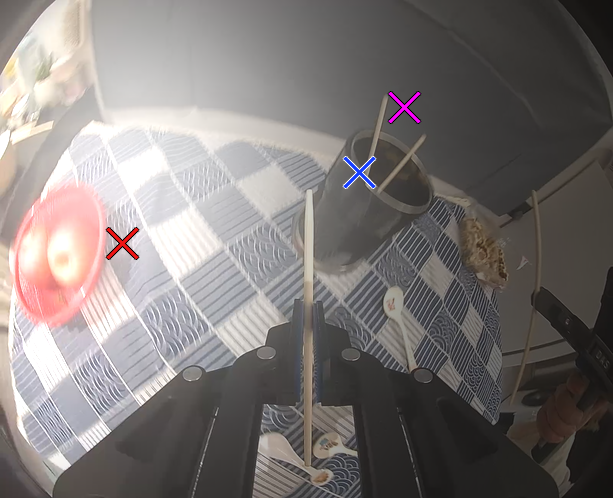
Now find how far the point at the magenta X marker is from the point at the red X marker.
494 mm

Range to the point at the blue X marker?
187 mm

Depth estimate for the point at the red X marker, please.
236 mm

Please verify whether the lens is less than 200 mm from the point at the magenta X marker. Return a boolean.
false

